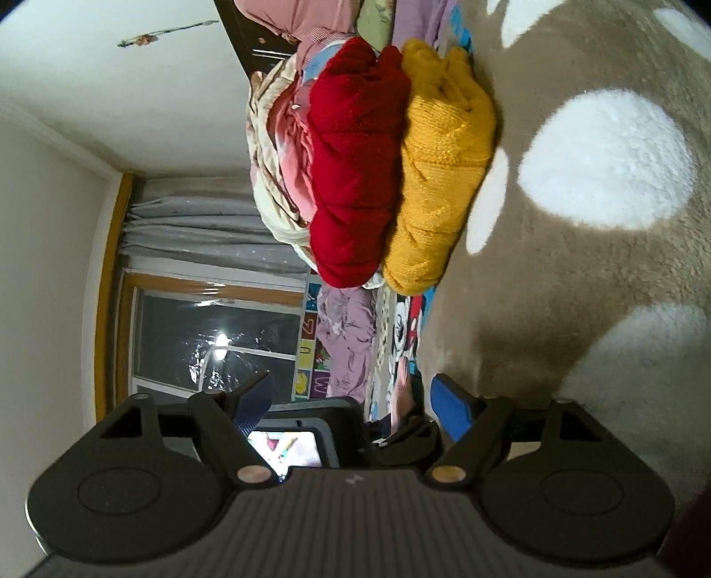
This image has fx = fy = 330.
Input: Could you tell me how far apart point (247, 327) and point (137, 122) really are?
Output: 1.39 metres
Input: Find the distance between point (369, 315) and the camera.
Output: 1.41 metres
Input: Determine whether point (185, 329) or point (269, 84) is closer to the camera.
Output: point (269, 84)
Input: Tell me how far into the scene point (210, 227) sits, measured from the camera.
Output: 1.91 metres
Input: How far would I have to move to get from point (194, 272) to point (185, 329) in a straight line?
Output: 0.40 metres
